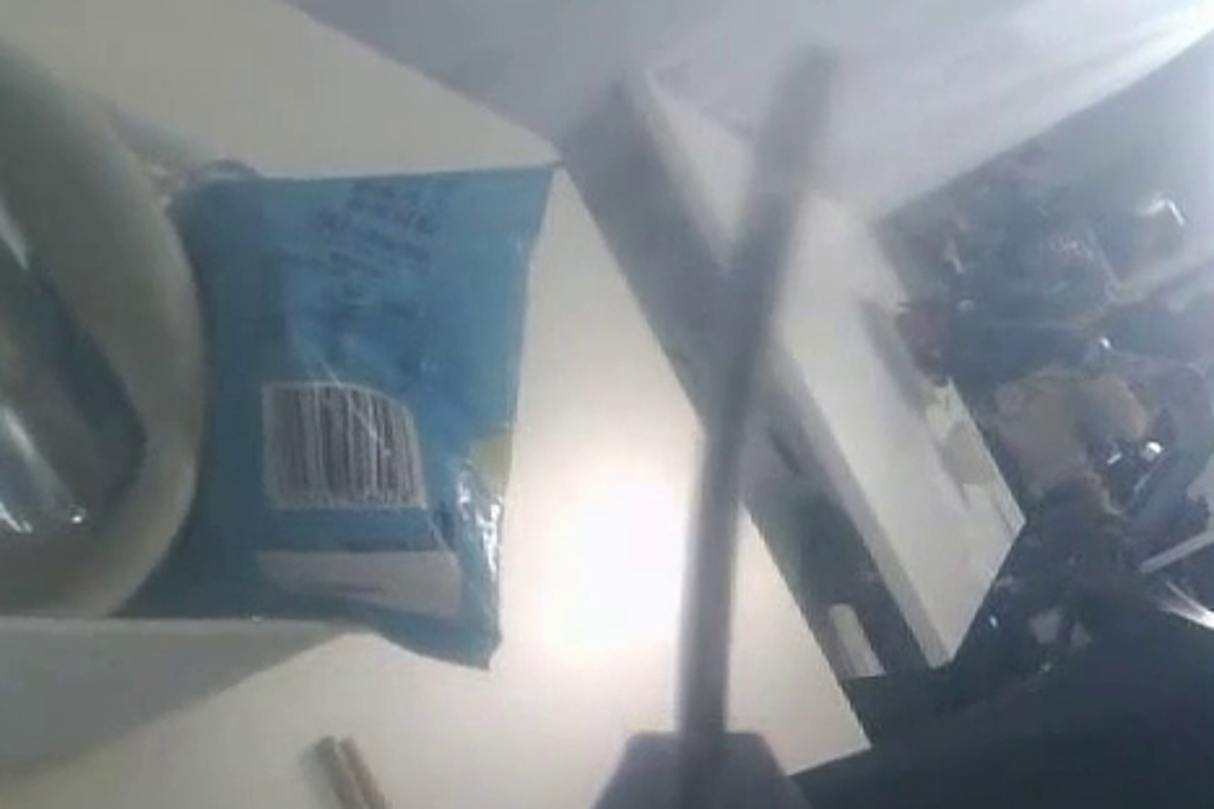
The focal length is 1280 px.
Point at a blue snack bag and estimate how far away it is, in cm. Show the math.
Pixel: (360, 295)
Opposite edges: (314, 616), (364, 180)
Span in the image = √((364 − 314)² + (616 − 180)²) = 439 px
Actual span ≈ 9.7 cm
Depth = focal length × actual span ÷ span in the image = 1280 × 9.7 ÷ 439 = 28.3 cm
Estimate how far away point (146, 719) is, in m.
0.315
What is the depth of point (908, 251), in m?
2.762
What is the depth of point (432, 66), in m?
1.219
